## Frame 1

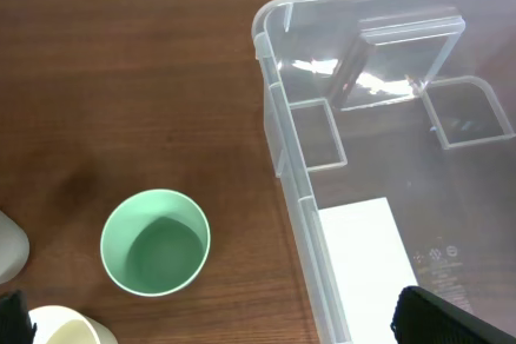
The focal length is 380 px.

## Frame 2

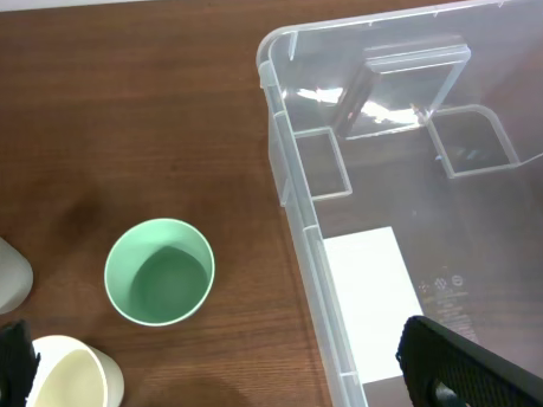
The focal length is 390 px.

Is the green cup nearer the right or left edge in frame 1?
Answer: left
